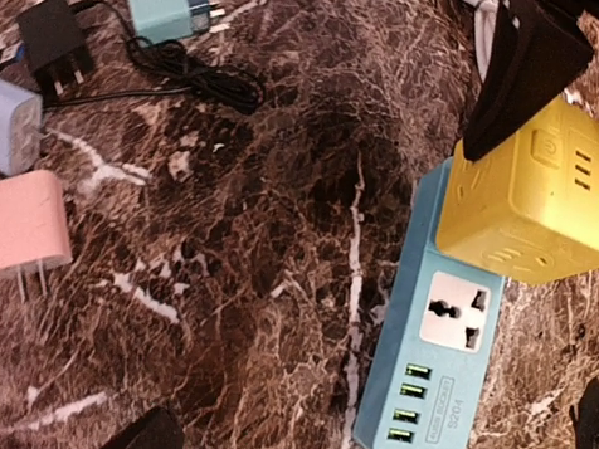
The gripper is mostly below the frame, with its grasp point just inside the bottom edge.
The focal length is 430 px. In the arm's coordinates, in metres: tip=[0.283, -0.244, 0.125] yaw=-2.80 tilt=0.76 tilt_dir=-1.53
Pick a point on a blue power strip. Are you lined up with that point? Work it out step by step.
Blue power strip: pixel (418, 404)
Spot straight below the gripper: (292, 383)
Error right in the picture ~ 0.053 m
Error up in the picture ~ -0.009 m
Picture right, in the arm's axes = (cos(yaw), sin(yaw)) = (cos(-2.80), sin(-2.80)) = (-0.942, -0.335)
Picture up, in the arm's axes = (-sin(yaw), cos(yaw)) = (0.335, -0.942)
Move = error right * picture right + error up * picture up = 0.053 * (-0.942, -0.335) + (-0.009) * (0.335, -0.942) = (-0.053, -0.009) m
Goal = tip + move = (0.283, -0.244) + (-0.053, -0.009) = (0.230, -0.253) m
Length of the move = sqrt((-0.053)**2 + (-0.009)**2) = 0.054 m
Lined up (within 0.02 m)? 0.054 >= 0.02, so no
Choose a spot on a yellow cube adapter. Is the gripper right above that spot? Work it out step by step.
Yellow cube adapter: pixel (536, 210)
Spot straight below the gripper: (292, 383)
Error right in the picture ~ 0.064 m
Error up in the picture ~ 0.062 m
Picture right, in the arm's axes = (cos(yaw), sin(yaw)) = (cos(-2.80), sin(-2.80)) = (-0.942, -0.335)
Picture up, in the arm's axes = (-sin(yaw), cos(yaw)) = (0.335, -0.942)
Move = error right * picture right + error up * picture up = 0.064 * (-0.942, -0.335) + 0.062 * (0.335, -0.942) = (-0.040, -0.080) m
Goal = tip + move = (0.283, -0.244) + (-0.040, -0.080) = (0.243, -0.324) m
Length of the move = sqrt((-0.040)**2 + (-0.080)**2) = 0.089 m
Lined up (within 0.02 m)? 0.089 >= 0.02, so no
